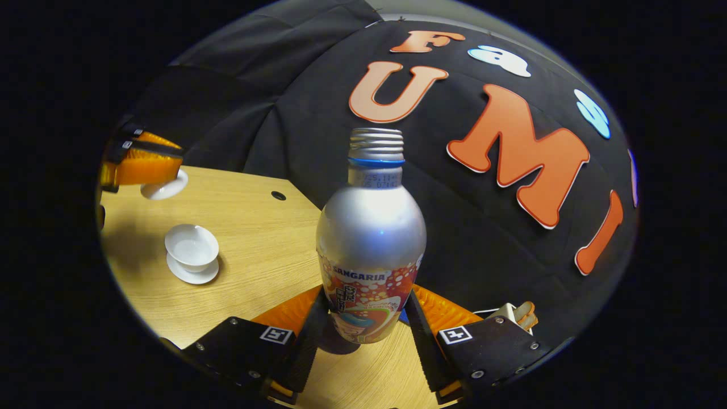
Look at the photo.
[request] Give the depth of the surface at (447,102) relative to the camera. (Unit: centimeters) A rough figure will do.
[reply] 36 cm.
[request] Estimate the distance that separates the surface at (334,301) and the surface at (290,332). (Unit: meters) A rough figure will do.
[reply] 0.04 m.
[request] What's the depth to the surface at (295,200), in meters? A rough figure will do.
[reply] 0.53 m.
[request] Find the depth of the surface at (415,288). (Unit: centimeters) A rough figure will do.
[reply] 13 cm.
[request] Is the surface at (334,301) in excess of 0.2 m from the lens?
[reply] No.
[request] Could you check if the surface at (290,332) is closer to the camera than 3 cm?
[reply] No.
